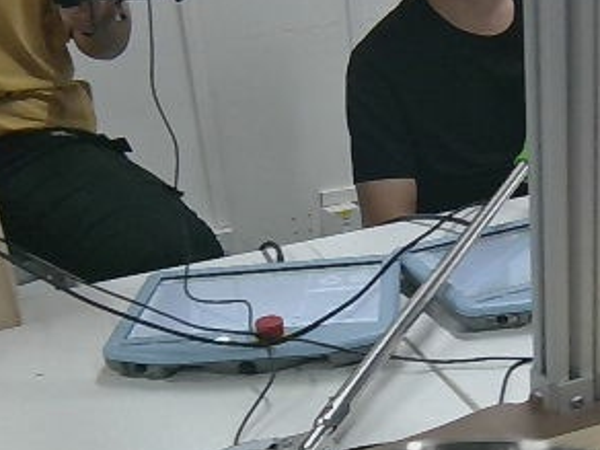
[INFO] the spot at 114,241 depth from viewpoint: 1353 millimeters.
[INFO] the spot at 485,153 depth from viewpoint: 1518 millimeters.
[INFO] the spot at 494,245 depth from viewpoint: 1121 millimeters.
